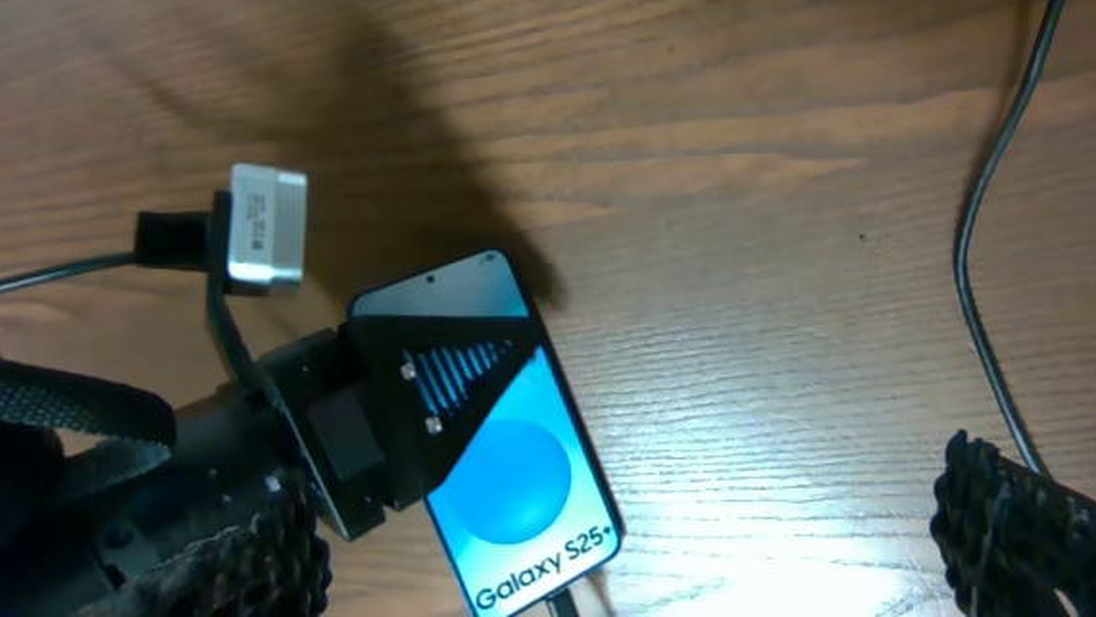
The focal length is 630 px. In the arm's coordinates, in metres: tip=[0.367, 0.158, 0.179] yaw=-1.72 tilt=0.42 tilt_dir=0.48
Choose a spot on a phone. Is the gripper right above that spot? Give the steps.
Phone: at (522, 506)
Going straight down, the gripper lands at: (718, 341)
Offset right in the image ~ -0.075 m
Offset up in the image ~ -0.066 m
Image right, in the arm's axes = (cos(yaw), sin(yaw)) = (cos(-1.72), sin(-1.72)) = (-0.149, -0.989)
Image up, in the arm's axes = (-sin(yaw), cos(yaw)) = (0.989, -0.149)
Move = offset right * image right + offset up * image up = -0.075 * (-0.149, -0.989) + (-0.066) * (0.989, -0.149) = (-0.054, 0.084) m
Goal = tip + move = (0.367, 0.158) + (-0.054, 0.084) = (0.313, 0.242) m
Distance to move = sqrt((-0.054)**2 + 0.084**2) = 0.100 m
Lined up (within 0.02 m)? 0.100 >= 0.02, so no
